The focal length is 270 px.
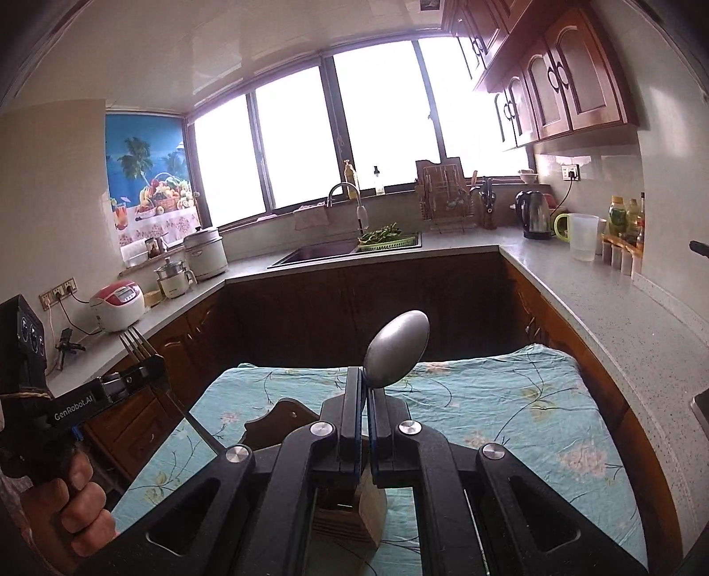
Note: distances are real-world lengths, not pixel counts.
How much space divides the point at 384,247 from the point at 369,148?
2.563ft

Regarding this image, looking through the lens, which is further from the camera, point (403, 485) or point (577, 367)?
point (577, 367)

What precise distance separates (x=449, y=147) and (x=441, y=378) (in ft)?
4.940

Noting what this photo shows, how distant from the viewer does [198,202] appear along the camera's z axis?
1.805 metres

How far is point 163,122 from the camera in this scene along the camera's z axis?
133.5 cm

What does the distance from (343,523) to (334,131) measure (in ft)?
5.947

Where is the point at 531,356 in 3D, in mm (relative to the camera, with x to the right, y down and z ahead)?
(322, 101, 429)

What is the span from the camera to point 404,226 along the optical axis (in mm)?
1534

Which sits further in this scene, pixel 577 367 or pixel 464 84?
pixel 464 84

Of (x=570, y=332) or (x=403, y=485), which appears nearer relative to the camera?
(x=403, y=485)

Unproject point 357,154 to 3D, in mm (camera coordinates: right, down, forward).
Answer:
(-14, -932, 1530)

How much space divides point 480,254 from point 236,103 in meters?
1.975

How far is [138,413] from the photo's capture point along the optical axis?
0.730 metres

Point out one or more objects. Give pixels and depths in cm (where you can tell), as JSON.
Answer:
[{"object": "metal spoon", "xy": [397, 350], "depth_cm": 9.9}, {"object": "sink", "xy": [328, 252]}, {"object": "rice cooker", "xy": [120, 303]}, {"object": "kettle", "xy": [534, 215], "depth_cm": 97.6}, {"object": "grey countertop", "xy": [576, 288], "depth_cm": 52.5}]

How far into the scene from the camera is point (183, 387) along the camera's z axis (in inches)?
38.88

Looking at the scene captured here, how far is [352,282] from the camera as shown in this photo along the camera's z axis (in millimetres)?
1191

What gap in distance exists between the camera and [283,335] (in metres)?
1.374

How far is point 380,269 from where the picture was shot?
1139 mm
